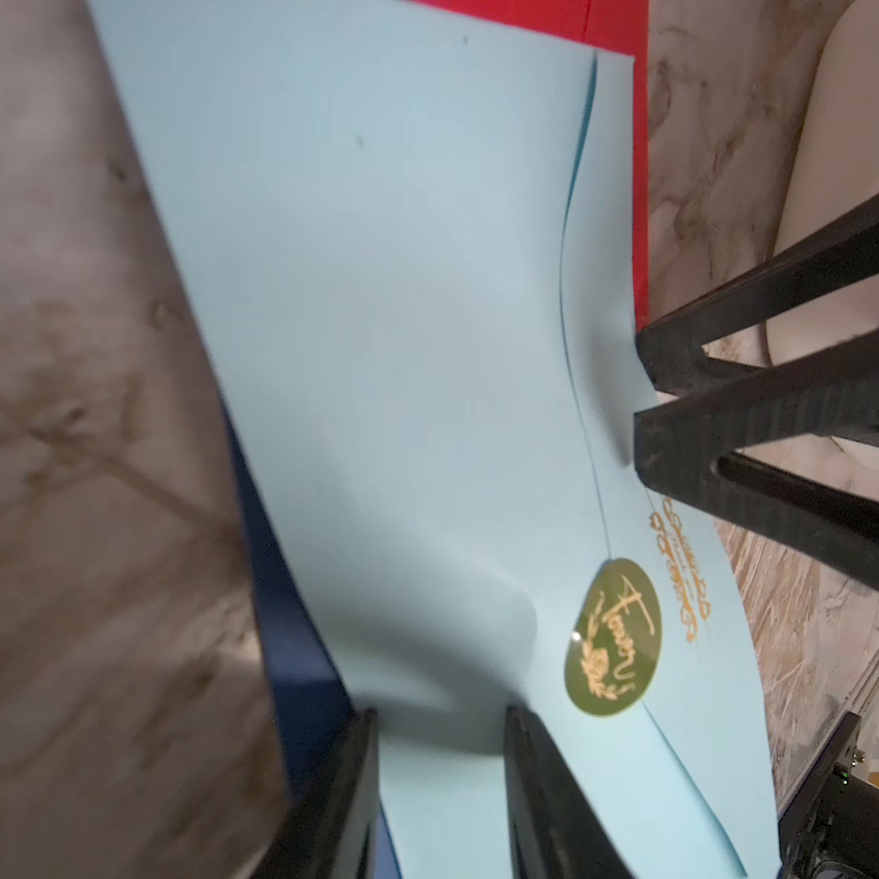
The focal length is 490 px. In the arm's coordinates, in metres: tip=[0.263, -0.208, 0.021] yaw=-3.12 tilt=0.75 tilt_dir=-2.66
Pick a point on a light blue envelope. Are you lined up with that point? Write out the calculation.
Light blue envelope: pixel (371, 144)
Going straight down, the gripper lands at: (438, 729)
Offset right in the image ≈ -0.014 m
Offset up in the image ≈ 0.094 m
Image right, in the arm's axes = (cos(yaw), sin(yaw)) = (cos(-3.12), sin(-3.12)) = (-1.000, -0.022)
Image up, in the arm's axes = (-sin(yaw), cos(yaw)) = (0.022, -1.000)
Move = offset right × image right + offset up × image up = -0.014 × (-1.000, -0.022) + 0.094 × (0.022, -1.000) = (0.016, -0.094) m
New position = tip + move = (0.263, -0.208) + (0.016, -0.094) = (0.279, -0.302) m
Length of the move = √(0.016² + (-0.094)²) = 0.095 m
Lined up (within 0.02 m)? 0.095 ≥ 0.02, so no
